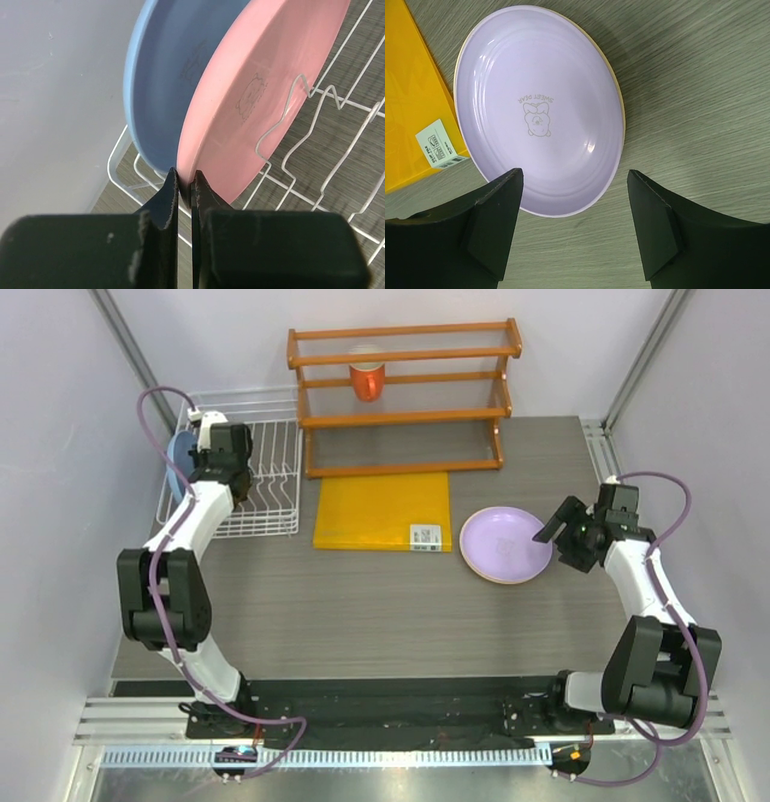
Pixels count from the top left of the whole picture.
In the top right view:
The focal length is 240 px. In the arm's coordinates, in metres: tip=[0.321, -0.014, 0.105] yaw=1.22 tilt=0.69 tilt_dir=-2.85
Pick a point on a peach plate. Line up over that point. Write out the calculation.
Peach plate: at (620, 114)
Spot straight below the gripper: (607, 143)
Gap right in the image: about 0.013 m
Gap up in the image: about 0.028 m
Image right, in the arm's axes = (cos(yaw), sin(yaw)) = (cos(1.22), sin(1.22)) = (0.344, 0.939)
Image up, in the arm's axes = (-sin(yaw), cos(yaw)) = (-0.939, 0.344)
Move = gap right * image right + gap up * image up = 0.013 * (0.344, 0.939) + 0.028 * (-0.939, 0.344) = (-0.022, 0.022) m
New position = tip + move = (0.321, -0.014) + (-0.022, 0.022) = (0.299, 0.008) m
Length of the move = sqrt((-0.022)^2 + 0.022^2) = 0.031 m
Lined up already (within 0.02 m)? 0.031 >= 0.02, so no
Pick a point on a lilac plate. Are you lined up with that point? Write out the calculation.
Lilac plate: at (541, 109)
Spot straight below the gripper: (607, 143)
Gap right in the image: about -0.074 m
Gap up in the image: about 0.021 m
Image right, in the arm's axes = (cos(yaw), sin(yaw)) = (cos(1.22), sin(1.22)) = (0.344, 0.939)
Image up, in the arm's axes = (-sin(yaw), cos(yaw)) = (-0.939, 0.344)
Move = gap right * image right + gap up * image up = -0.074 * (0.344, 0.939) + 0.021 * (-0.939, 0.344) = (-0.045, -0.062) m
New position = tip + move = (0.321, -0.014) + (-0.045, -0.062) = (0.276, -0.076) m
Length of the move = sqrt((-0.045)^2 + (-0.062)^2) = 0.077 m
Lined up (within 0.02 m)? 0.077 >= 0.02, so no
